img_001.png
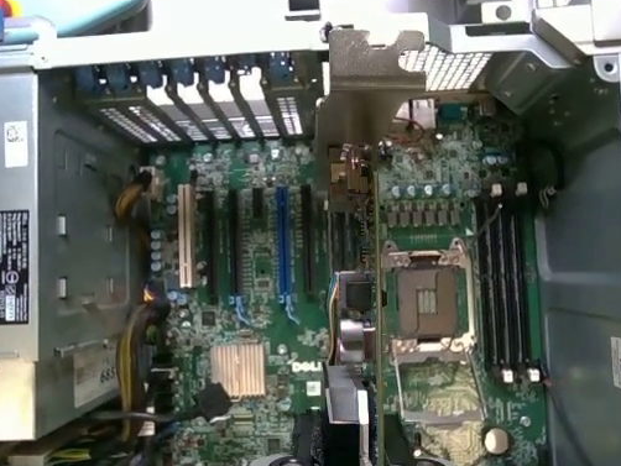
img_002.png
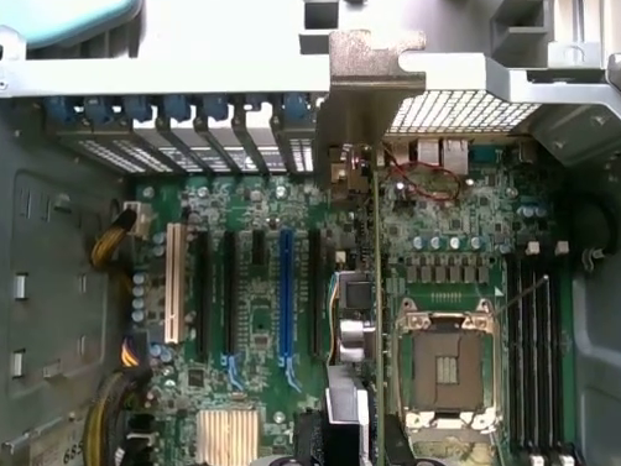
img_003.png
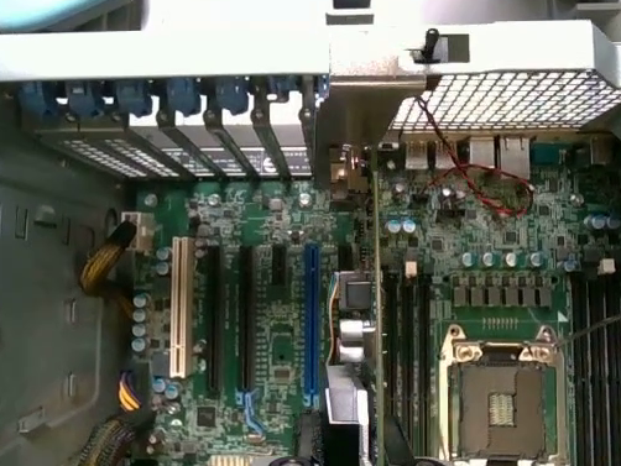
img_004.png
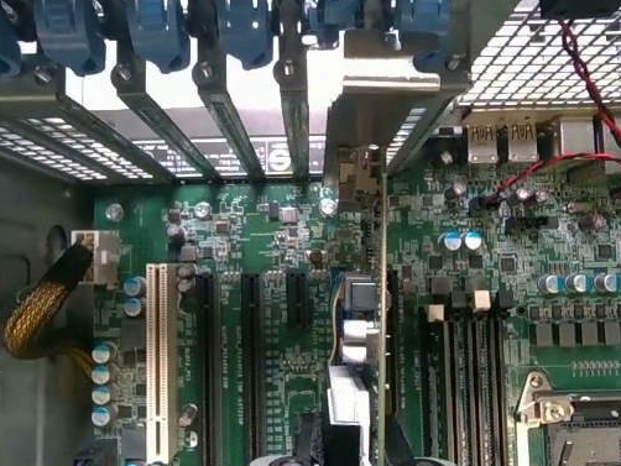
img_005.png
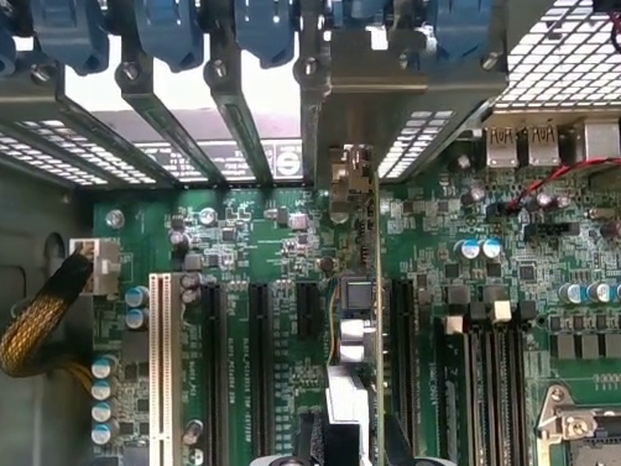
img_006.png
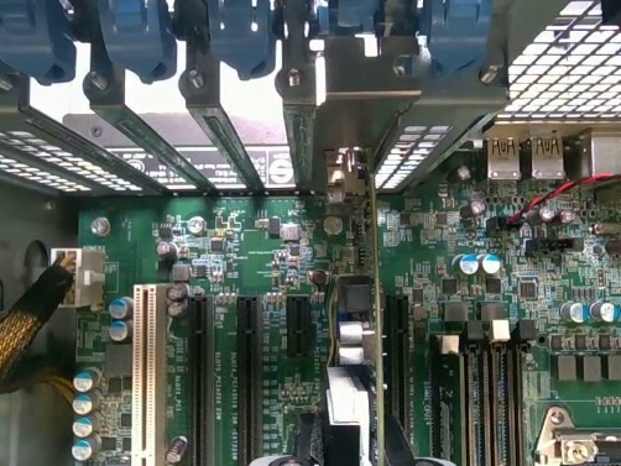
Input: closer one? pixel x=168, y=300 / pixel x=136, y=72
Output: Pixel x=136, y=72.
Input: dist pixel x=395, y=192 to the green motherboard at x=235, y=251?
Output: About 72 mm.
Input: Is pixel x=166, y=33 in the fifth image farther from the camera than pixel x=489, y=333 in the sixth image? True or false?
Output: False.
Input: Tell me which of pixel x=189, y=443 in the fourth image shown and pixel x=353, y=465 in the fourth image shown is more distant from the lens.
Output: Pixel x=189, y=443 in the fourth image shown.
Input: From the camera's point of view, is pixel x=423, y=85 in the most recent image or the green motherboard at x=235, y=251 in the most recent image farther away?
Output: The green motherboard at x=235, y=251 in the most recent image.
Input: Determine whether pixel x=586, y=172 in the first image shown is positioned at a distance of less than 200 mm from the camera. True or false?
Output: False.
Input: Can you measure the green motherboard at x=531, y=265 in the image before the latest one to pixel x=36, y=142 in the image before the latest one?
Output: About 198 mm.
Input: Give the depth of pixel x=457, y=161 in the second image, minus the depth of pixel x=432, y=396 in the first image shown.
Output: -60 mm.
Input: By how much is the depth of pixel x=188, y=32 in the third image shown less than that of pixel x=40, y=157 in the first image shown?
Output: 113 mm.
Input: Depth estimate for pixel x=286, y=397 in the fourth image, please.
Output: About 220 mm.
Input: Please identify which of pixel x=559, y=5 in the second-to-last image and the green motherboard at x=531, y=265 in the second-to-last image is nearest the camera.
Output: Pixel x=559, y=5 in the second-to-last image.
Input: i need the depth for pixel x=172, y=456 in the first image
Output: About 398 mm.
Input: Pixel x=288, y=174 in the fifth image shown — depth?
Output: About 216 mm.
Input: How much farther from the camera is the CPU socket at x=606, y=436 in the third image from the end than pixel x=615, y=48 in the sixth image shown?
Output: 94 mm.
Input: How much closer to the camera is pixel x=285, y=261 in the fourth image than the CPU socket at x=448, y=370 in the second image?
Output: 121 mm.
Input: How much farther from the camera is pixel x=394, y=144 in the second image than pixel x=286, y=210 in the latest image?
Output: 138 mm.
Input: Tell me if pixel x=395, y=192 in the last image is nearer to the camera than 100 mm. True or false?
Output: False.
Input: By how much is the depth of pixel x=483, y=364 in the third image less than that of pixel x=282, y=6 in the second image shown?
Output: 99 mm.
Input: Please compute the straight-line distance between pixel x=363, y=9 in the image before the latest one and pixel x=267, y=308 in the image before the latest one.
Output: About 133 mm.
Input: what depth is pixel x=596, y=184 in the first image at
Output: About 300 mm.
